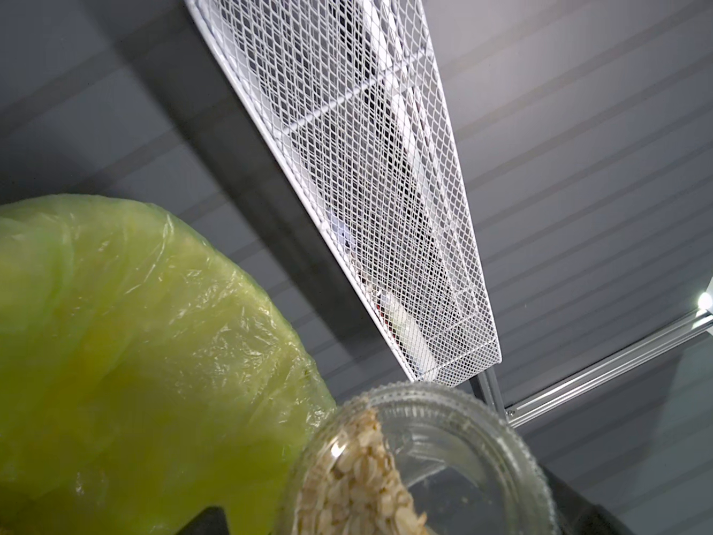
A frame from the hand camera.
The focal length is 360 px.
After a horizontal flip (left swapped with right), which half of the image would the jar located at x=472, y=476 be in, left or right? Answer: Left
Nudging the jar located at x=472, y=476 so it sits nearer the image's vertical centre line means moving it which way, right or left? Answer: Left
